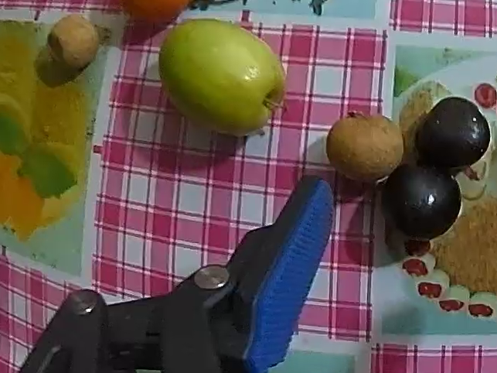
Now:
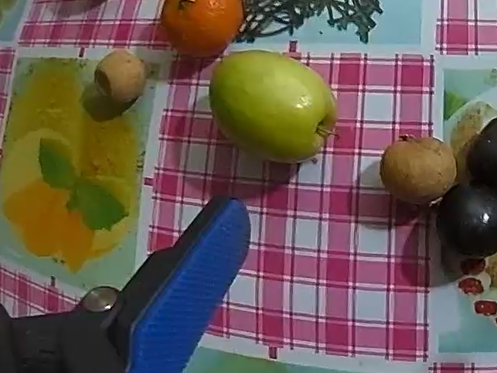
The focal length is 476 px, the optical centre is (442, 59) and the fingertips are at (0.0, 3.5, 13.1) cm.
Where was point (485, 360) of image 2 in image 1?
[428, 342]
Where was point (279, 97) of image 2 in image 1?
[228, 68]
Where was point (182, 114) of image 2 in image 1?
[133, 82]
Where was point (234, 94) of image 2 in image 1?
[184, 63]
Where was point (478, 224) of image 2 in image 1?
[422, 206]
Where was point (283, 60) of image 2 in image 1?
[234, 30]
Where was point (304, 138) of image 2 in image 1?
[251, 110]
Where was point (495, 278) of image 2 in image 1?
[440, 261]
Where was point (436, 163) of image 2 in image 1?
[383, 142]
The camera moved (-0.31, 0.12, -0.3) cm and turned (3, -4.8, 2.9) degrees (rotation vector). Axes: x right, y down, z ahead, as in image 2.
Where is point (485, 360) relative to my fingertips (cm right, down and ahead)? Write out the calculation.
In image 1: (428, 342)
Lens distortion: too large to triangulate
Depth ≈ 15.6 cm
Right of the camera ≈ 1.7 cm
Down from the camera ≈ 11.5 cm
From the fingertips = (right, down, depth) - fingertips = (1.7, 11.5, 15.6) - (0.0, 3.5, 13.1) = (1.7, 8.0, 2.5) cm
Between the fingers? no
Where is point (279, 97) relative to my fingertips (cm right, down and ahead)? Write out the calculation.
In image 1: (228, 68)
Lens distortion: too large to triangulate
Depth ≈ 15.7 cm
Right of the camera ≈ -5.6 cm
Down from the camera ≈ 1.3 cm
From the fingertips = (right, down, depth) - fingertips = (-5.6, 1.3, 15.7) - (0.0, 3.5, 13.1) = (-5.6, -2.2, 2.6) cm
Between the fingers? no
